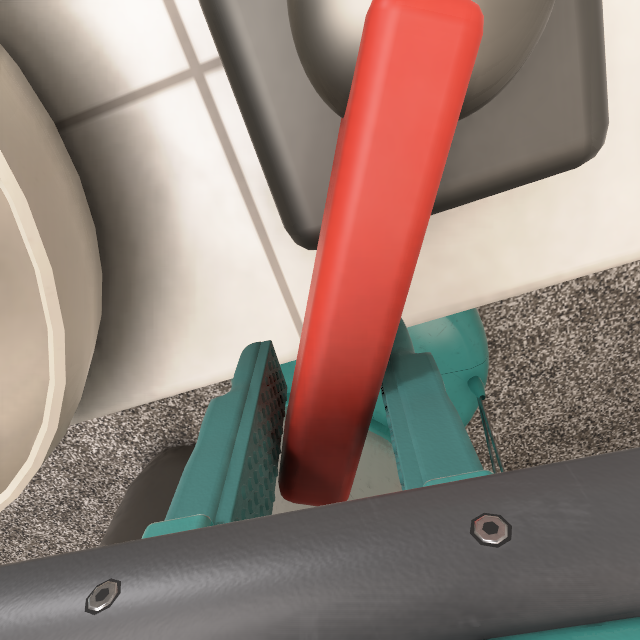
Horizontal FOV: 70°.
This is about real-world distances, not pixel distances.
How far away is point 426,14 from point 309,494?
0.106 meters

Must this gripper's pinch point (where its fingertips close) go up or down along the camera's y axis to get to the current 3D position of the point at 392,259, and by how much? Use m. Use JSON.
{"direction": "up", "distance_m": 0.023}

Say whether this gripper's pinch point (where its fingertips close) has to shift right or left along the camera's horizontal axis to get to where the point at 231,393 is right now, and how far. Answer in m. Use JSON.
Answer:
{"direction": "left", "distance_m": 0.026}

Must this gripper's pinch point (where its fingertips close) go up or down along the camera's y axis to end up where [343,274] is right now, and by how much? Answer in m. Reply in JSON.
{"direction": "up", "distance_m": 0.020}

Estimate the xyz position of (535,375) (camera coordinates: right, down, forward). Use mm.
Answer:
(534, 138, 1130)

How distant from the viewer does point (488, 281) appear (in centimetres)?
23.1

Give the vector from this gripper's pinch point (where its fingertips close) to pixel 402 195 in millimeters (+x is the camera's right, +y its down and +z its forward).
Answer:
(13, -34, -67)

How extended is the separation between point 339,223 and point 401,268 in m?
0.015

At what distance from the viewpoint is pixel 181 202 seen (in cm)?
21.4

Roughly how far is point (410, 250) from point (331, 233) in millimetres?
16

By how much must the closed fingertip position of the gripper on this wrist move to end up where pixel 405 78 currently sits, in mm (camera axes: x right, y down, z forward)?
(12, -52, -76)

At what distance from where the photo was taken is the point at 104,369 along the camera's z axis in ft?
0.838

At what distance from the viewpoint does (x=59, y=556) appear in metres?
0.068

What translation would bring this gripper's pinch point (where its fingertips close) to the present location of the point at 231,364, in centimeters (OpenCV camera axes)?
(-5.1, 1.4, 10.1)

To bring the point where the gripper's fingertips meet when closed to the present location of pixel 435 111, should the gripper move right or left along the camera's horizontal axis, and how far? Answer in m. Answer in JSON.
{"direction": "right", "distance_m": 0.018}

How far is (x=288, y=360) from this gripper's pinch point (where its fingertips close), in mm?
107

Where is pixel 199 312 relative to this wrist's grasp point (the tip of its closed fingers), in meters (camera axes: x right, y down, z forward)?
(-0.065, -0.015, 0.087)

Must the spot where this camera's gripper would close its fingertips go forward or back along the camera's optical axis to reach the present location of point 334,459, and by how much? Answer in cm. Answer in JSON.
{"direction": "back", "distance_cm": 3.9}

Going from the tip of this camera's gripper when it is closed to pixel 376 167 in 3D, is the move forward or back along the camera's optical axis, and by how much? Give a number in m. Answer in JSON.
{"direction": "back", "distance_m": 0.070}

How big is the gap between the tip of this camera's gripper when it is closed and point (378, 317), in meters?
0.058
